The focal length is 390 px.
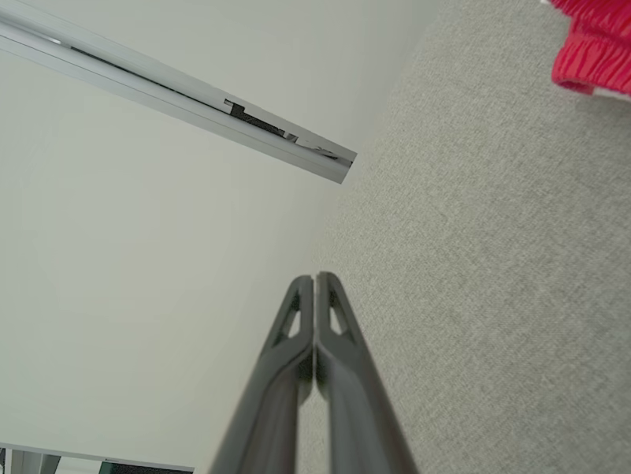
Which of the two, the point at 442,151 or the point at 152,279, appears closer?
the point at 442,151

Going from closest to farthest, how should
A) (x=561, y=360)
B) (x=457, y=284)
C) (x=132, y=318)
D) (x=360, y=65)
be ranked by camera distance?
(x=561, y=360), (x=457, y=284), (x=360, y=65), (x=132, y=318)

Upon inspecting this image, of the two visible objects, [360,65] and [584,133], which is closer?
[584,133]

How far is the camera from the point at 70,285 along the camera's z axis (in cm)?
78.4

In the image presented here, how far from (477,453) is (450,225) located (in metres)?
0.113

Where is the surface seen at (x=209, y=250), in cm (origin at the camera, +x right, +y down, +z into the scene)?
(-21.2, 2.6, 77.6)

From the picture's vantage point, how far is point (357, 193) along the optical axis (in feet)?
1.175

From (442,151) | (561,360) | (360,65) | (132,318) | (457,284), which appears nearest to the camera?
(561,360)

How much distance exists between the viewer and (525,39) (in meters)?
0.218

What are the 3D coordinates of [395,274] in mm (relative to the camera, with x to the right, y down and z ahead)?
(50, 23, 248)

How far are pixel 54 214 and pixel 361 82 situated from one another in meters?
0.611

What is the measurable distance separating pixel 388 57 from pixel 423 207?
492mm

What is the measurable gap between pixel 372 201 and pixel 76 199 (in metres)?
0.625

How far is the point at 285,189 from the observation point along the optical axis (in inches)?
29.16

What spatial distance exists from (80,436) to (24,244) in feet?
1.770

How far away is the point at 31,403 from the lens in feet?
2.945

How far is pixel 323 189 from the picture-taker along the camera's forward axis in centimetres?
75.0

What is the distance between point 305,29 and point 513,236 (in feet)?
1.836

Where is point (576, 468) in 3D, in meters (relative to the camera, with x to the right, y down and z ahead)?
(0.086, 0.076, 0.124)

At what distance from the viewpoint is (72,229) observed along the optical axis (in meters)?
0.735

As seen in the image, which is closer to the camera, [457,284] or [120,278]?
[457,284]

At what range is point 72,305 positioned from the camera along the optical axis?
80.3cm

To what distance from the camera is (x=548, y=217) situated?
0.540 ft
